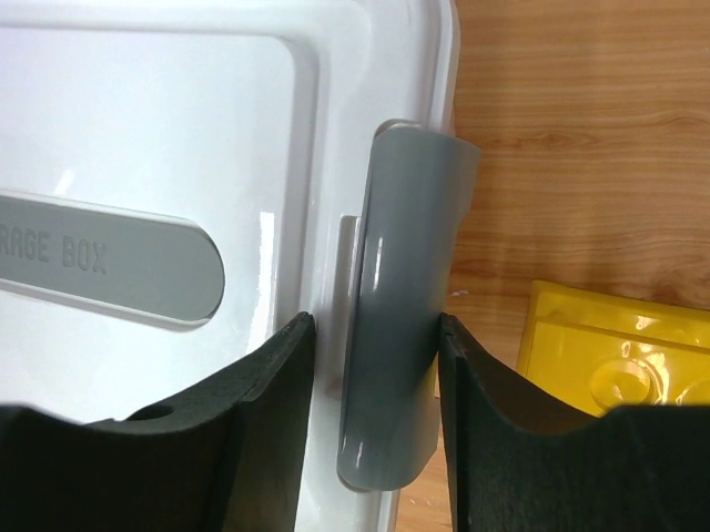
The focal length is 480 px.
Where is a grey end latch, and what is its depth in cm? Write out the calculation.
Position in the image: (423, 163)
Endpoints: (375, 489), (428, 132)
Size in pixels = √((428 − 375)² + (489 − 132)²) = 361 px
Actual size ≈ 10.1 cm
Depth = focal length × actual size / size in pixels = 480 × 10.1 / 361 = 13.4 cm
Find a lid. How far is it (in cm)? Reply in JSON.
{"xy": [178, 116], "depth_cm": 14.5}
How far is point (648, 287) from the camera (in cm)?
25.3
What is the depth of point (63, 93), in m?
0.16
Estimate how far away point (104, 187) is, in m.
0.16
